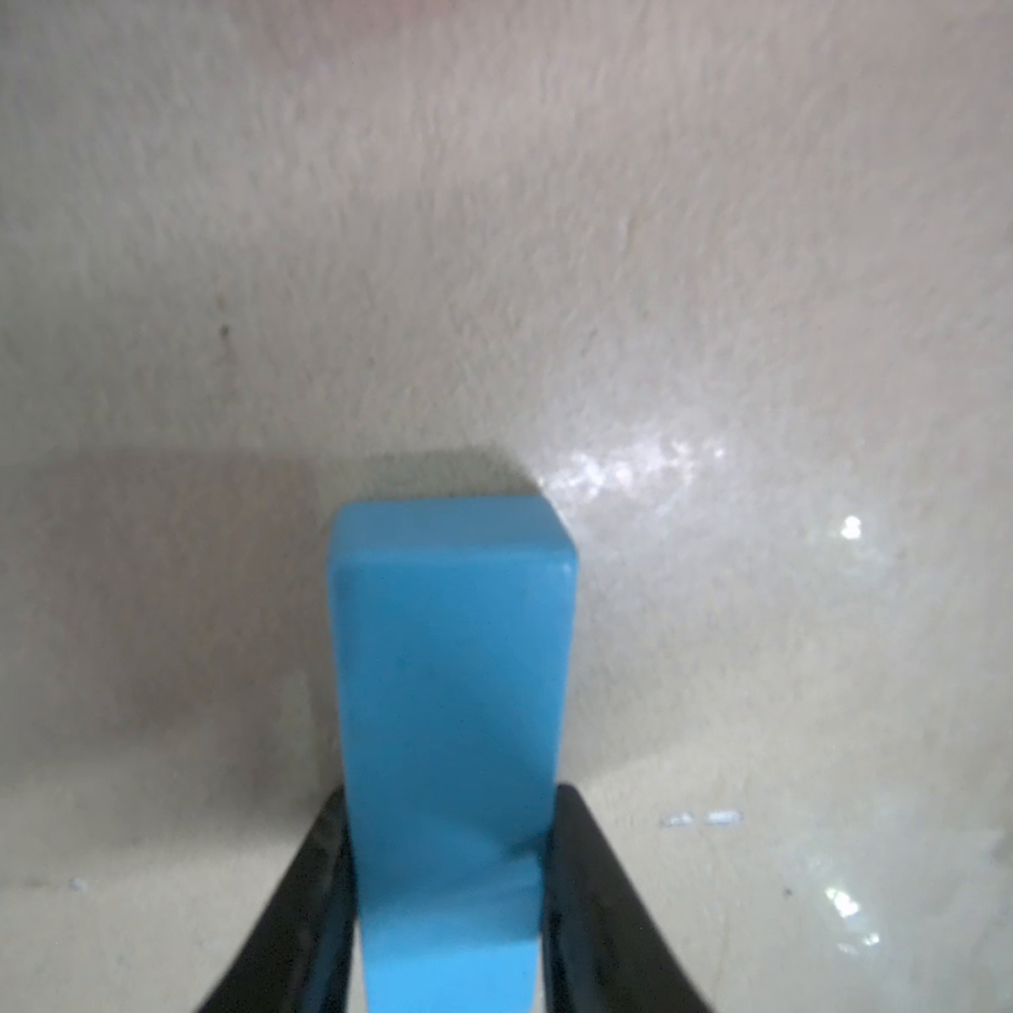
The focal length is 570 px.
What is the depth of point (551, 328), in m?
0.070
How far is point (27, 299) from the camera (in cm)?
6.3
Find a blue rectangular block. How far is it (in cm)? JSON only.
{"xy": [446, 575], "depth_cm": 6.7}
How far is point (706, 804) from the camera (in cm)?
10.7
